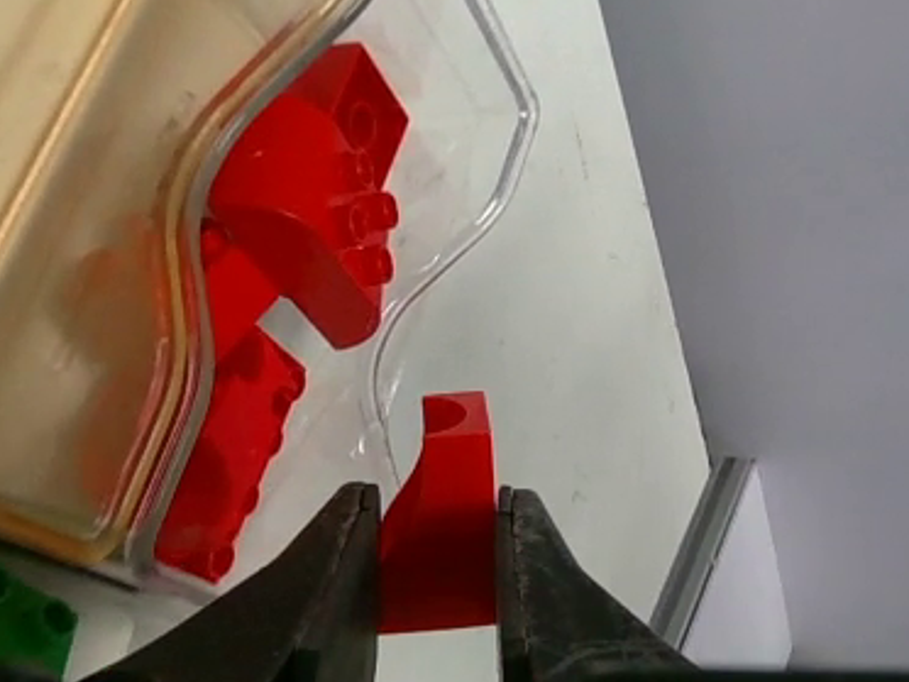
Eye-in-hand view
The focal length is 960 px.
Q1. At what distance from the camera does the red lego seen at <450, 453> appear, in inches? Round it.
A1. about 5 inches

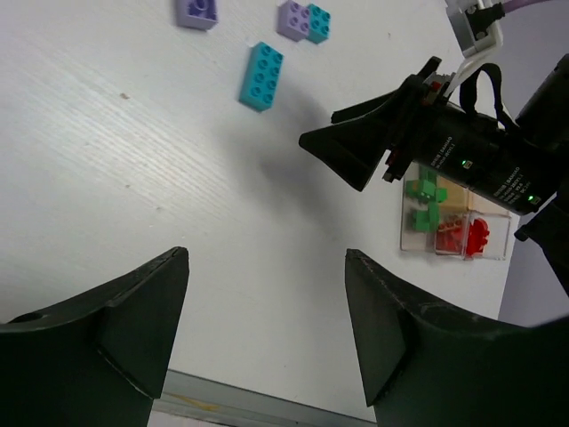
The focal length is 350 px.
Q2. At what distance from the camera does the cyan eight-stud brick seen at <262, 75> appear, in inches? Round it.
A2. about 14 inches

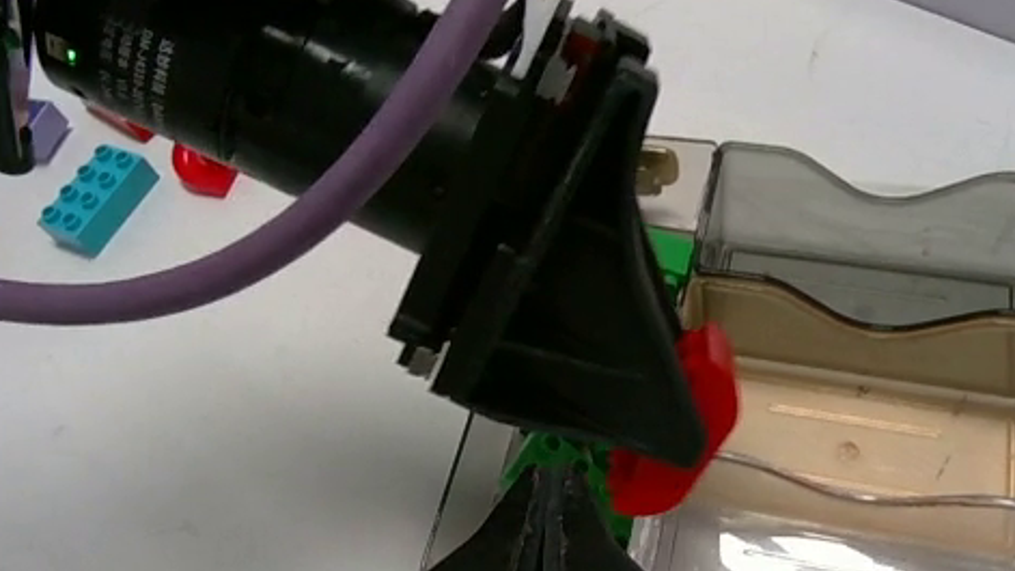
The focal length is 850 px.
Q3. At what distance from the camera does the cyan brick seen at <98, 199> appear, in inches? Round it.
A3. about 19 inches

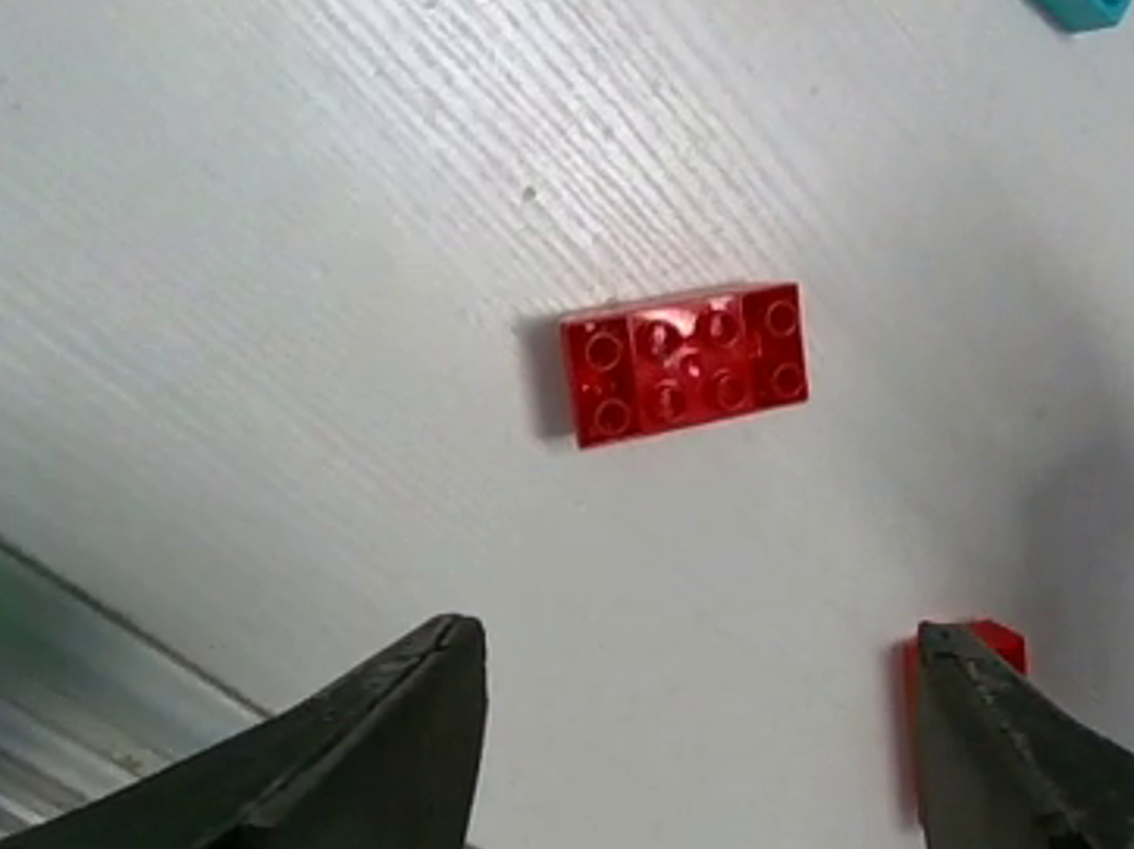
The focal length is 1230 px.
Q4. At what distance from the camera does the red eight-stud brick seen at <681, 361> appear, in inches? Round it.
A4. about 12 inches

